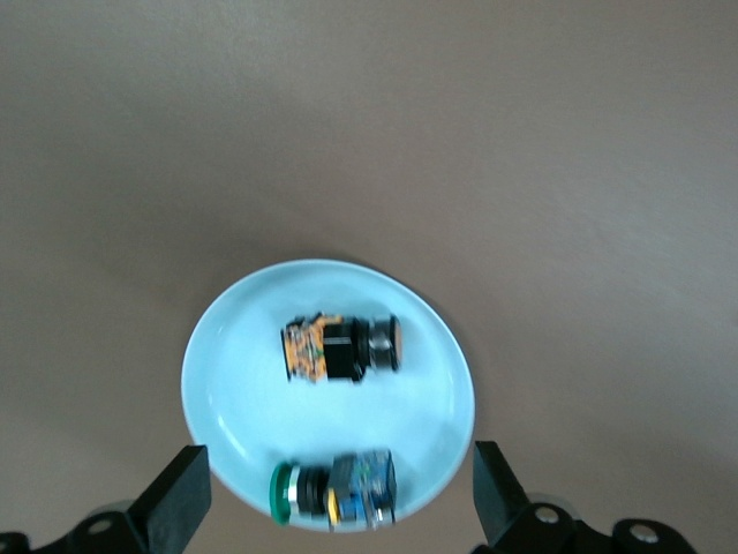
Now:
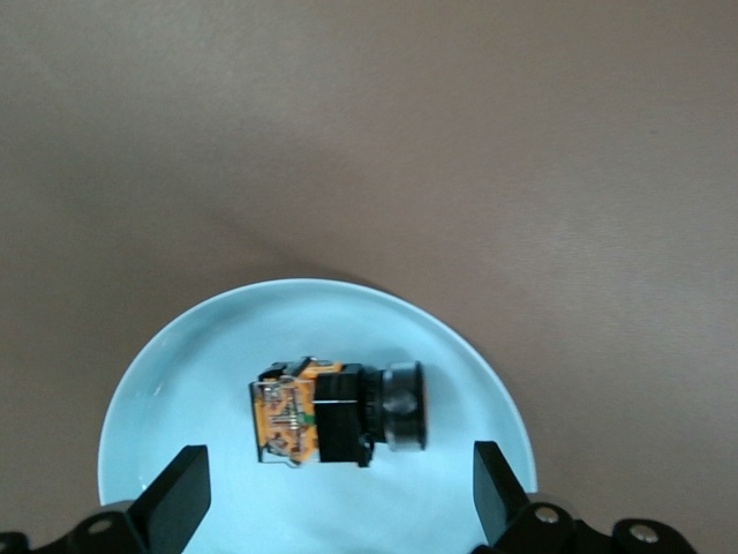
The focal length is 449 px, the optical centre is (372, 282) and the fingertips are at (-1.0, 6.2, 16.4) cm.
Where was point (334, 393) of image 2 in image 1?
[336, 337]
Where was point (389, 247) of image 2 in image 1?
[374, 235]
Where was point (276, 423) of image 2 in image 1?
[299, 355]
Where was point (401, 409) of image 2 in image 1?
[381, 347]
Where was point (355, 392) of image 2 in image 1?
[351, 336]
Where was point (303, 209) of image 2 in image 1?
[315, 208]
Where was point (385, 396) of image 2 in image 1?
[370, 338]
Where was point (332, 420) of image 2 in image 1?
[335, 355]
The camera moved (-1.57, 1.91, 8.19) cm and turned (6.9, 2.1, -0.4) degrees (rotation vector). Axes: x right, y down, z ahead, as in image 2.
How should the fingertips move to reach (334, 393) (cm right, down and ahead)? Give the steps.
Match in image 1: (336, 337)
Lens distortion: small
Corrected for the turn = (336, 337) rotated by (-6.9, -2.1, 0.4) degrees = (318, 393)
Parallax in x = 318 - 334 = -16 px
Pixels from centre = 318 - 372 = -54 px
Depth = (focal length · move right - pixels from centre · move ahead) / parallax = (449 · (-1.57) - (-54) · 8.19) / (-16) = (-704.93 - (-442.26)) / (-16) = -262.67 / (-16) = 16.4 cm
Right of the camera = (x - centre x) · depth / focal length = (334 - 372) · 16.4 / 449 = -1.4 cm
Down from the camera = (y - centre y) · depth / focal length = (393 - 282) · 16.4 / 449 = 4.1 cm
From the fingertips = (right, down, depth) - fingertips = (-1.4, 4.1, 16.4) - (-1.0, 6.2, 16.4) = (-0.4, -2.1, 0.0) cm
If I closed now, would that point be between the fingertips? no
